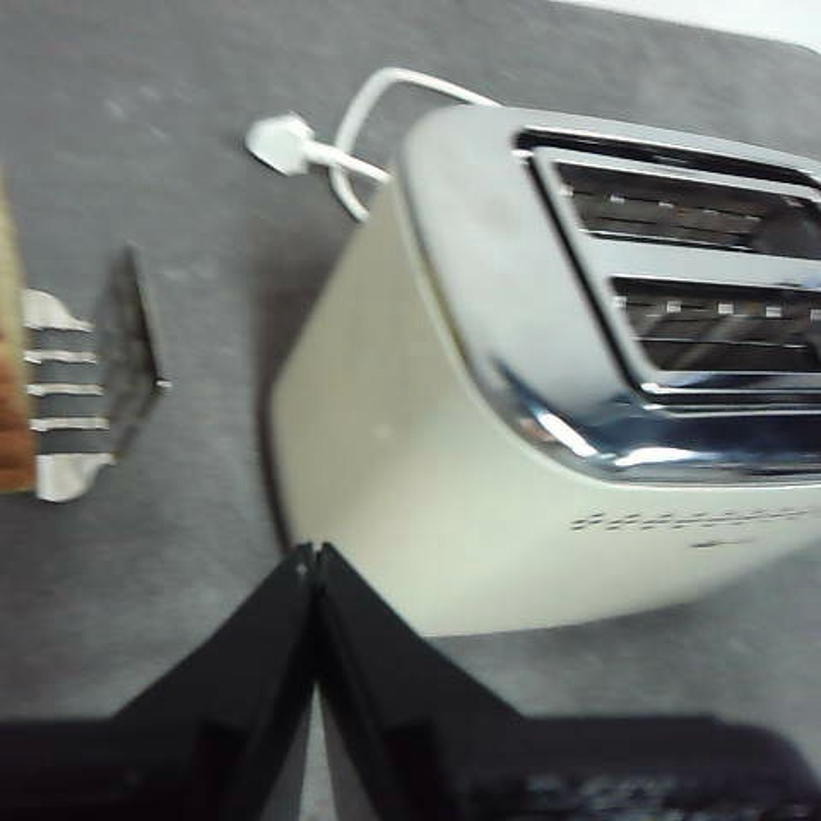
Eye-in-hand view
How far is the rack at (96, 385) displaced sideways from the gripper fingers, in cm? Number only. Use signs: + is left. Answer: 10.5
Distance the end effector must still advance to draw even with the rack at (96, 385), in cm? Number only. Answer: 24.1
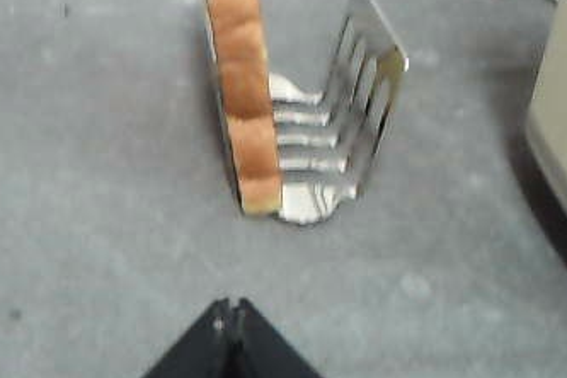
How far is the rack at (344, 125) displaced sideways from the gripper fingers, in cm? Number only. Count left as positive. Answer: -5.4
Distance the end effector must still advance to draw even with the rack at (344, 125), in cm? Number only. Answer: 23.4
